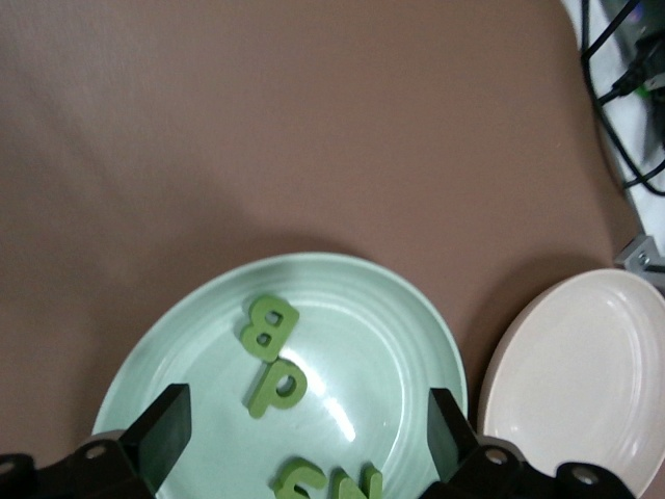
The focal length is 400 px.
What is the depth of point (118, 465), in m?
0.101
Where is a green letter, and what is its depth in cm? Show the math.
Position in the image: (268, 394)
Edge pixels: (258, 382), (296, 402)
Size in pixels = sqrt((296 - 258)^2 + (402 - 382)^2) = 43 px
True size: about 2.3 cm
Distance from the camera = focal length * true size / size in pixels = 400 * 2.3 / 43 = 21.4 cm
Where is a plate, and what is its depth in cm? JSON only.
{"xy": [370, 345], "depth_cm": 23.6}
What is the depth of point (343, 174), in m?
0.229
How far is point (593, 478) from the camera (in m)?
0.092
